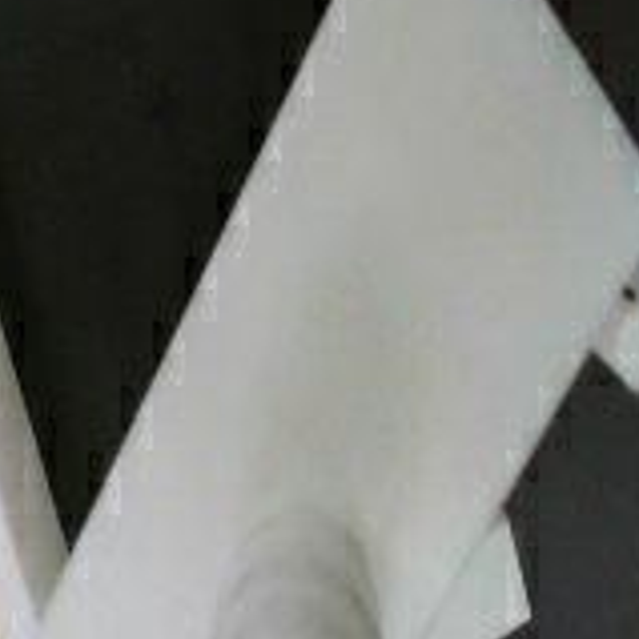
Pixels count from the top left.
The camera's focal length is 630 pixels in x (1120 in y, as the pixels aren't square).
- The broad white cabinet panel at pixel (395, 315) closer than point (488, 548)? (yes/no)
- yes
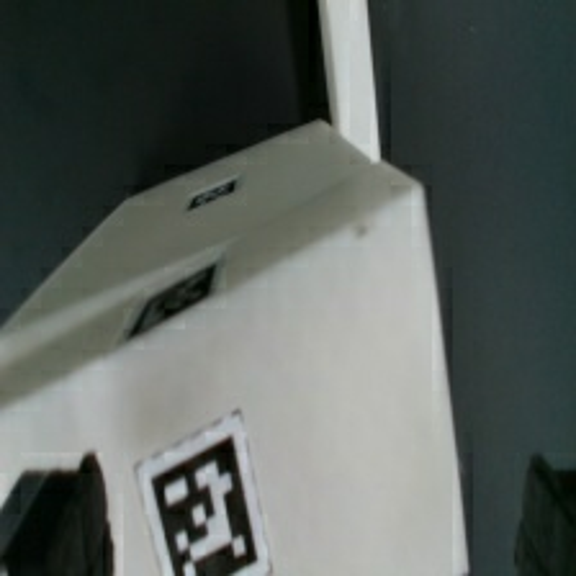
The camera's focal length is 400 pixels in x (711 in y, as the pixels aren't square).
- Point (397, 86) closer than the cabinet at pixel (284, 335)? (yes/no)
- no
